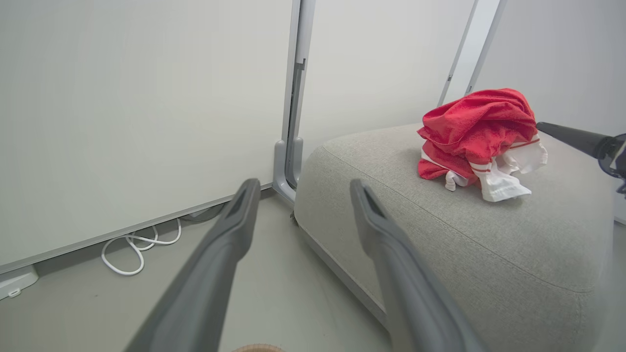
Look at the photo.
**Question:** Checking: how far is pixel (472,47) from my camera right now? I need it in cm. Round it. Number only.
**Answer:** 126

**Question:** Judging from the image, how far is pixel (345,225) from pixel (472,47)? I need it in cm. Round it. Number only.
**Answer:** 135

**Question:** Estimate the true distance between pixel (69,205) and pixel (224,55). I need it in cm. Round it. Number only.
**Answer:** 48

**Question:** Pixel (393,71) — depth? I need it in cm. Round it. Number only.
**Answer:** 103

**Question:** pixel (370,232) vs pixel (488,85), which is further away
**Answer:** pixel (488,85)

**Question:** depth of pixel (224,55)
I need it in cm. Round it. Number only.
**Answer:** 58

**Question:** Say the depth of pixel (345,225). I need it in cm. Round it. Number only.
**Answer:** 49

